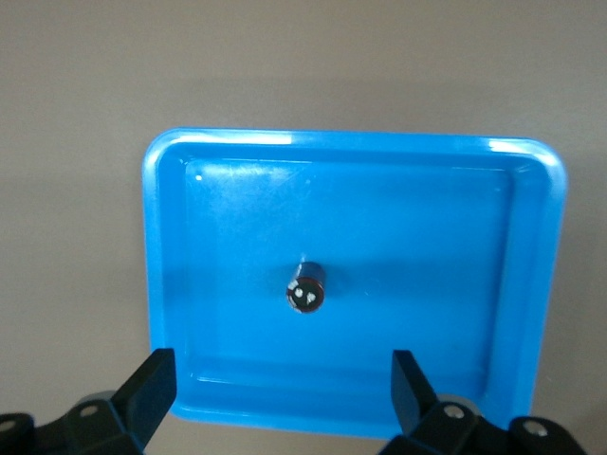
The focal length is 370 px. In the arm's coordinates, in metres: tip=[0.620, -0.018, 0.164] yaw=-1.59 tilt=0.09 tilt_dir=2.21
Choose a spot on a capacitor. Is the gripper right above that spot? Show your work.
Capacitor: pixel (305, 286)
Where the gripper would land: (304, 291)
Gap right in the image ≈ 0.001 m
Gap up in the image ≈ 0.003 m
Image right, in the arm's axes = (cos(yaw), sin(yaw)) = (cos(-1.59), sin(-1.59)) = (-0.019, -1.000)
Image up, in the arm's axes = (-sin(yaw), cos(yaw)) = (1.000, -0.019)
Move = gap right · image right + gap up · image up = 0.001 · (-0.019, -1.000) + 0.003 · (1.000, -0.019) = (0.003, -0.001) m
Target = tip + move = (0.620, -0.018) + (0.003, -0.001) = (0.623, -0.019) m
Length of the move = √(0.003² + (-0.001)²) = 0.003 m
Lined up (within 0.02 m)? 0.003 < 0.02, so yes
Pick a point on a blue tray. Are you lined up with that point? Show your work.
Blue tray: pixel (166, 284)
Where the gripper would land: (304, 291)
Gap right in the image ≈ -0.123 m
Gap up in the image ≈ -0.004 m
Image right, in the arm's axes = (cos(yaw), sin(yaw)) = (cos(-1.59), sin(-1.59)) = (-0.019, -1.000)
Image up, in the arm's axes = (-sin(yaw), cos(yaw)) = (1.000, -0.019)
Move = gap right · image right + gap up · image up = -0.123 · (-0.019, -1.000) + (-0.004) · (1.000, -0.019) = (-0.002, 0.123) m
Target = tip + move = (0.620, -0.018) + (-0.002, 0.123) = (0.618, 0.105) m
Length of the move = √((-0.002)² + 0.123²) = 0.123 m
Lined up (within 0.02 m)? 0.123 ≥ 0.02, so no
